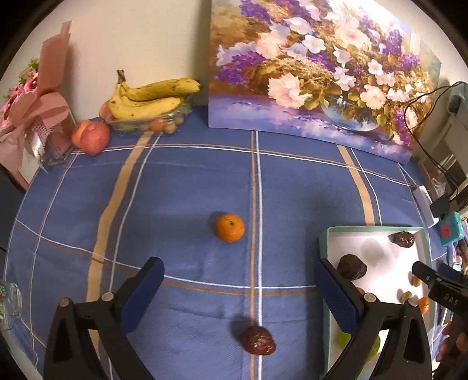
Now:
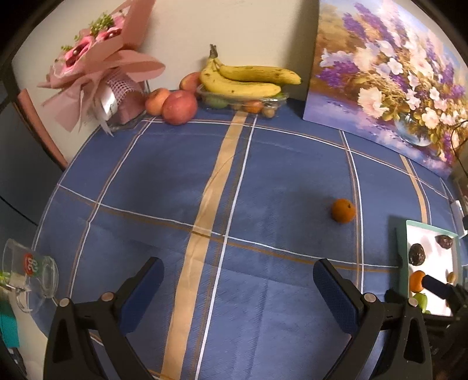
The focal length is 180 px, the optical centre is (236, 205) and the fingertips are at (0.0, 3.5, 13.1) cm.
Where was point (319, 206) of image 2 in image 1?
[204, 224]
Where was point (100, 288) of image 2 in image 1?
[47, 308]
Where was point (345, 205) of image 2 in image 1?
[227, 223]
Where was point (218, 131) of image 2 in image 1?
[121, 157]
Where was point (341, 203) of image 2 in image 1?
[222, 220]
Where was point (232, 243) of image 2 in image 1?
[119, 268]
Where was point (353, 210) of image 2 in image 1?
[240, 226]
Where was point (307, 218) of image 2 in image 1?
[189, 239]
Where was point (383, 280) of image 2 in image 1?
[293, 304]
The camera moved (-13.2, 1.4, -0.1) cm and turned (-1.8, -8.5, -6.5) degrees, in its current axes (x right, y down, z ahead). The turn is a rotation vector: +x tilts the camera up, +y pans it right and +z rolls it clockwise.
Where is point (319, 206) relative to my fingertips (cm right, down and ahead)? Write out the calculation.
Match in image 1: (204, 224)
Lens distortion: too large to triangulate
Depth ~ 24.1 cm
Right of the camera ~ 12.1 cm
Down from the camera ~ 0.1 cm
Offset = (right, down, depth) - fingertips = (12.1, 0.1, 24.1) - (0.0, 3.5, 13.1) = (12.1, -3.4, 11.0) cm
Between the fingers? no
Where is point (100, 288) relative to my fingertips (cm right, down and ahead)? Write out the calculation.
Match in image 1: (47, 308)
Lens distortion: too large to triangulate
Depth ~ 18.2 cm
Right of the camera ~ -19.5 cm
Down from the camera ~ 11.9 cm
Offset = (right, down, depth) - fingertips = (-19.5, 11.9, 18.2) - (0.0, 3.5, 13.1) = (-19.5, 8.4, 5.1) cm
Between the fingers? no
